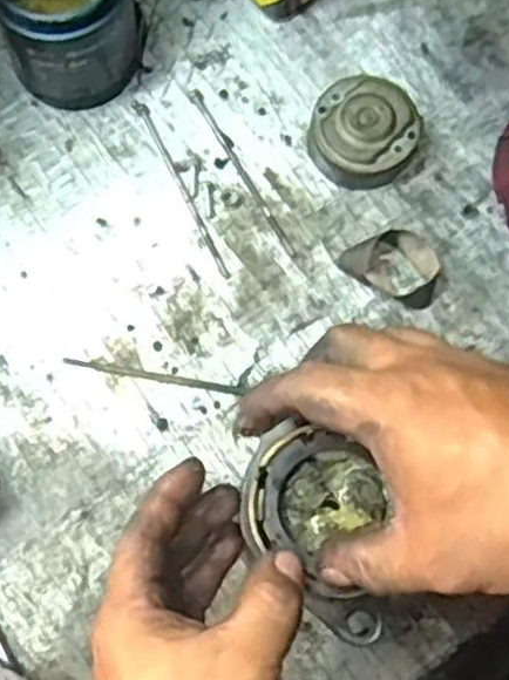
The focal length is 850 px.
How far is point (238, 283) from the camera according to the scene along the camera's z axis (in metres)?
0.597

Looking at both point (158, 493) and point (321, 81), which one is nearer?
point (158, 493)

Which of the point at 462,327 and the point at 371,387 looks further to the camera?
the point at 462,327

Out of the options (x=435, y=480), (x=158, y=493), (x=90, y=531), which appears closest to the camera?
(x=435, y=480)

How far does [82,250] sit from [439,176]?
0.259 meters

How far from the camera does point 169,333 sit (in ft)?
1.919

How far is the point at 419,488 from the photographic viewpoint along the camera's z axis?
0.315 m

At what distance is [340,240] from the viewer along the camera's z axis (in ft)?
1.990

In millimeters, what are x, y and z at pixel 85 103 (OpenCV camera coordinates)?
(-122, -170, 613)

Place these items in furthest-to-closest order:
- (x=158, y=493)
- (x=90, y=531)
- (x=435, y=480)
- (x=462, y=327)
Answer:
(x=462, y=327) → (x=90, y=531) → (x=158, y=493) → (x=435, y=480)

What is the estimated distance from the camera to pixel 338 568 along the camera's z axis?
0.350m

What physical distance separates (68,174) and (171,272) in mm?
107

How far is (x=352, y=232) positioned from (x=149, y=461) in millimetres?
214

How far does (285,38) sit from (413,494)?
433 mm

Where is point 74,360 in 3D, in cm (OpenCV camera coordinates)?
(-12.3, 1.4, 57.6)

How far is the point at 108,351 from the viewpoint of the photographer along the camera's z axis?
57.9 cm

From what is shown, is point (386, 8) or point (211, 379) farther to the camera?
point (386, 8)

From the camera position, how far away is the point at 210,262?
0.598 m

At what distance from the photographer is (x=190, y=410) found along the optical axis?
572 mm

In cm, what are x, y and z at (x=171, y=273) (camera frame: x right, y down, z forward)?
(-5.8, -4.6, 59.3)

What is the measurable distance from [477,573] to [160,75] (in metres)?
0.453

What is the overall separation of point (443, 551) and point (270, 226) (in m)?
0.340

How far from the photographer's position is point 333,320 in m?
0.594
